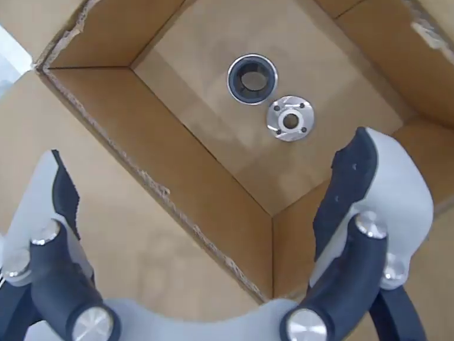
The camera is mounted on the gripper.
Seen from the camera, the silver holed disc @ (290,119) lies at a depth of 34.9 centimetres.
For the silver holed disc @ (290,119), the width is 5.8 centimetres.
